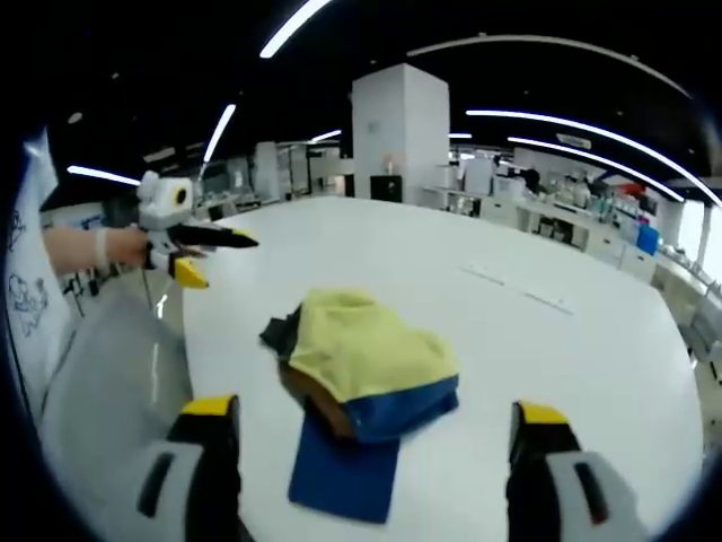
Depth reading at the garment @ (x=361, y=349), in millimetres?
243 millimetres
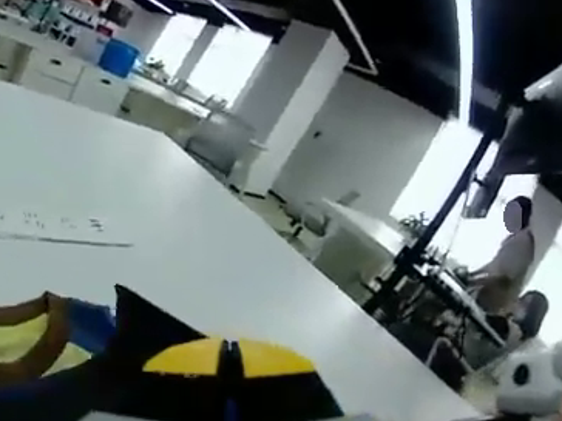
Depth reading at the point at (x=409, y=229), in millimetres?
3522 millimetres
